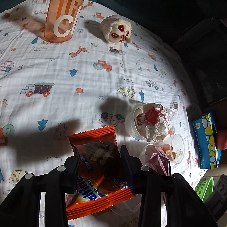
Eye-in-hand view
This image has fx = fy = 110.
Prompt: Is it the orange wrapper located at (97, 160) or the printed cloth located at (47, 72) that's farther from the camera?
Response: I'd go with the printed cloth.

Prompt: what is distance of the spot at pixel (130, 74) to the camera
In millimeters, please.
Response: Roughly 268 millimeters.

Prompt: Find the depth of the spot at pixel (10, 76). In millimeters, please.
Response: Looks like 129 millimeters.

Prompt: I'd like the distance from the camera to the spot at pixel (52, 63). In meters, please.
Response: 0.179 meters or so.

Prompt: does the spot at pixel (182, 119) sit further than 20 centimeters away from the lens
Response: Yes.

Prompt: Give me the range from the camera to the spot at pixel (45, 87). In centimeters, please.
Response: I'd estimate 15.9 centimeters.

